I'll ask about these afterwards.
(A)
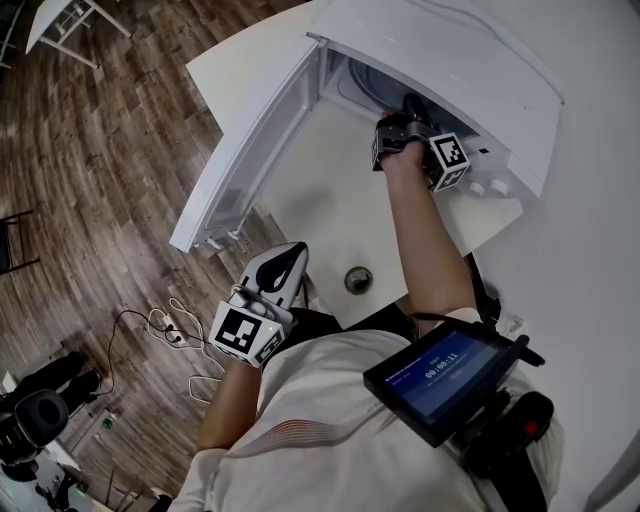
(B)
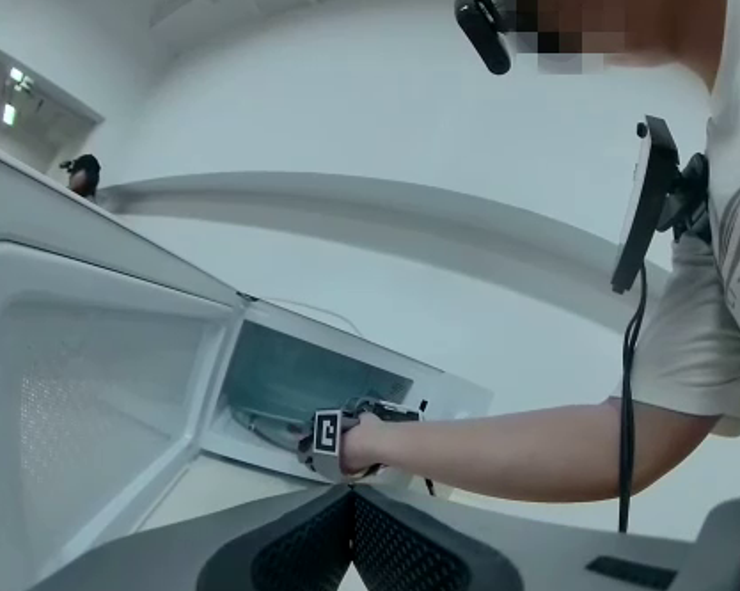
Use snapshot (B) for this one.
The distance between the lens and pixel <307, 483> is 352 millimetres.
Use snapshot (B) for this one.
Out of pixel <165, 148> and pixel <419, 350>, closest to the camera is pixel <419, 350>.
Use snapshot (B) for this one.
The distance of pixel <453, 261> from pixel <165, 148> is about 1662 millimetres.
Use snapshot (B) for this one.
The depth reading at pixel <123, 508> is 118 millimetres.
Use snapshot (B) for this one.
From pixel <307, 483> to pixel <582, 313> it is 833 millimetres.
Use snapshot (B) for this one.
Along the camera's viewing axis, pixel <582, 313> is 679 millimetres out.
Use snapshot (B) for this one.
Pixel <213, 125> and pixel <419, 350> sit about 1433 millimetres from each other.
